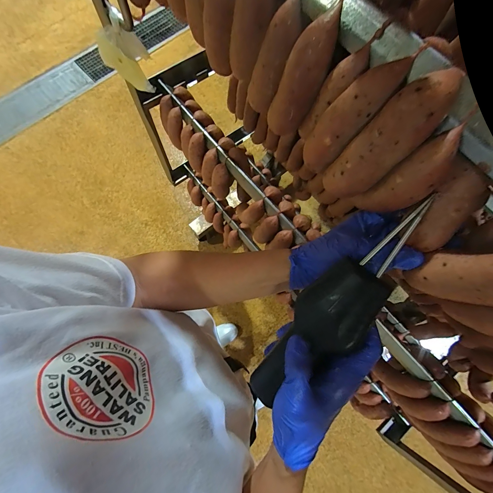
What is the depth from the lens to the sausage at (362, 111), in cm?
21.9
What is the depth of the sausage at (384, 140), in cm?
20.3
